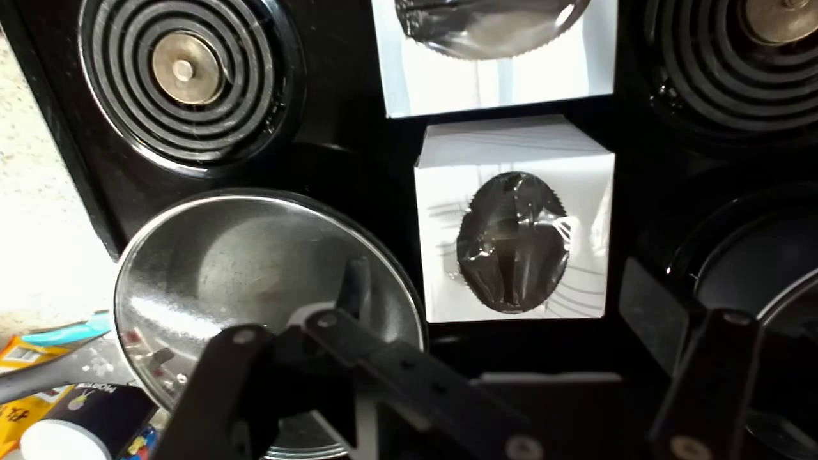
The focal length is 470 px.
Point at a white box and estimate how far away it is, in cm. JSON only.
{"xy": [538, 145], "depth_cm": 28.9}
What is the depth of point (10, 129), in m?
0.47
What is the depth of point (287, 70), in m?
0.38
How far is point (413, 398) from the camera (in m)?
0.08
